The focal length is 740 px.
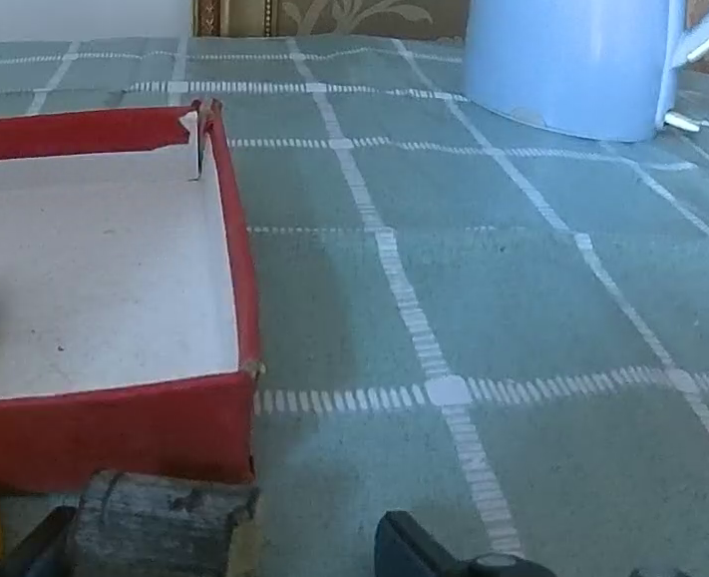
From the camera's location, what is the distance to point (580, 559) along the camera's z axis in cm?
16.7

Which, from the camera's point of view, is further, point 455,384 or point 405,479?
point 455,384

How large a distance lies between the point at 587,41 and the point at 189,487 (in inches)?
15.94

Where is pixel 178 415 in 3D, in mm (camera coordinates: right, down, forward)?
(-38, 28, 158)

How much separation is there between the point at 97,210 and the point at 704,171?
36.6cm

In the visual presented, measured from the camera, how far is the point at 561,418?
8.44 inches

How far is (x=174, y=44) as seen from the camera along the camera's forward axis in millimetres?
584

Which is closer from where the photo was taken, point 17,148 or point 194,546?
point 194,546

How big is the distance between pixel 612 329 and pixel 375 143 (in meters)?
0.188

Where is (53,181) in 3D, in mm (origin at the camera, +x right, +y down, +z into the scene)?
(-128, -48, 300)

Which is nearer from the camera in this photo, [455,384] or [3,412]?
[3,412]

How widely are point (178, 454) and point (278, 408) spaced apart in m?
0.045

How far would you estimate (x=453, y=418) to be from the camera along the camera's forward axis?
0.209 meters

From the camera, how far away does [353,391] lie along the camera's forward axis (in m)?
0.216

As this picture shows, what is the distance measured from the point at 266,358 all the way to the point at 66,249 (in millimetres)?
95

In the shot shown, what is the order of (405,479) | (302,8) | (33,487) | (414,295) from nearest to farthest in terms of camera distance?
(33,487)
(405,479)
(414,295)
(302,8)

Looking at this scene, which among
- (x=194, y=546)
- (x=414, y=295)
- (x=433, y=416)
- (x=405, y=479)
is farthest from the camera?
(x=414, y=295)

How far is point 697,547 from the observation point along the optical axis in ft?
0.569

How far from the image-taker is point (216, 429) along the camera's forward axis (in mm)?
163

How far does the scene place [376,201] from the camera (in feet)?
1.098

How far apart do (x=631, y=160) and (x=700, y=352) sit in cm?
21.0

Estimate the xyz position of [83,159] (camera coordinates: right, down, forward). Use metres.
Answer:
(-0.116, -0.058, 0.305)

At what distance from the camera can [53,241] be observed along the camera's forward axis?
0.264m
